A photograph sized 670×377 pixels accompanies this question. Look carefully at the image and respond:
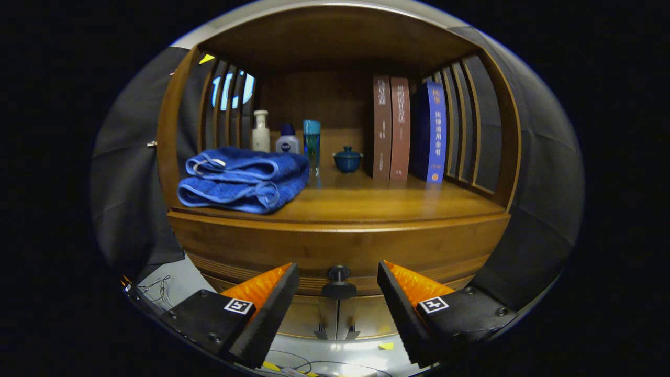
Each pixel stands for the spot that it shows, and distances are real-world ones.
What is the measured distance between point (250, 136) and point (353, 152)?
0.297m

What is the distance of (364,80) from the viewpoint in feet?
1.295

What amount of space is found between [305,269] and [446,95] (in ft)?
1.615

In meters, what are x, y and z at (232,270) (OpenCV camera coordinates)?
(-0.137, 0.110, 0.168)

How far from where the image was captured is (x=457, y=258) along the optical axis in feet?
0.550

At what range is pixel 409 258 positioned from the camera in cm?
16.1

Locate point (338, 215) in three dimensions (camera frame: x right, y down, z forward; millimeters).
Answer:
(0, 24, 181)

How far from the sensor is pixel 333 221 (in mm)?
168

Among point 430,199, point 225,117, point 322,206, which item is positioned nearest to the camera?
point 322,206

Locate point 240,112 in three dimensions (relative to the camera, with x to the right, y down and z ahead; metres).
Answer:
(-0.255, -0.248, 0.340)

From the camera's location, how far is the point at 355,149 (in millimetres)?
476

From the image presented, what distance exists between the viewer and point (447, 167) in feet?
1.137

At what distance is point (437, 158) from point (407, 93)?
170 mm

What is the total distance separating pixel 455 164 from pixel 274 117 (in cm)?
51.3

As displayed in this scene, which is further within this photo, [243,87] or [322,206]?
[243,87]

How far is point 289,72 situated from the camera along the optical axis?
0.378 meters

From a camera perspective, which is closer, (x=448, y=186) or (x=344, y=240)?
(x=344, y=240)

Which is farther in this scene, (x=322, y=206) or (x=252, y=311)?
(x=322, y=206)

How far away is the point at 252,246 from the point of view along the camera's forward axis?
0.506 ft

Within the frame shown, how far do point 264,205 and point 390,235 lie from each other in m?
0.128

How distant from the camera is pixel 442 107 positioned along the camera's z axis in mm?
264

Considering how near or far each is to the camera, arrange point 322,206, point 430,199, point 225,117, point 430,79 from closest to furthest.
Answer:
point 322,206 → point 430,199 → point 225,117 → point 430,79

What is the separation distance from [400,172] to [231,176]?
311 mm
